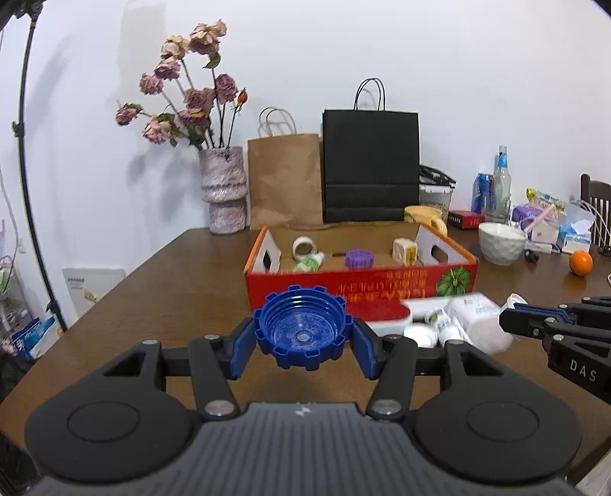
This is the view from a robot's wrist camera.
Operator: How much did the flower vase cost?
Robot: Can't tell from the photo.
Operator: The red box @ (359,284) vs the blue cap @ (304,330): is the first one farther from the camera? True or false?
Robot: True.
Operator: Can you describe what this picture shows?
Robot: A gripper holds a round blue plastic object in front of a wooden table with a red-sided box, paper bags, a vase of flowers and assorted household items.
Operator: What distance is point (490,449) from the camera at?
Robot: Approximately 3.8 cm.
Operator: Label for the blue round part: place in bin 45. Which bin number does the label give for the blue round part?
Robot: The label says it goes in bin 45.
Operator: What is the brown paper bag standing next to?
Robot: The brown paper bag is standing next to a black paper bag.
Operator: From point (290,208), how far is the blue cap @ (304,330)?
Robot: Approximately 65.1 cm.
Operator: Work out how far point (328,351) is from the camera's viewpoint.
Robot: Approximately 13.5 cm.
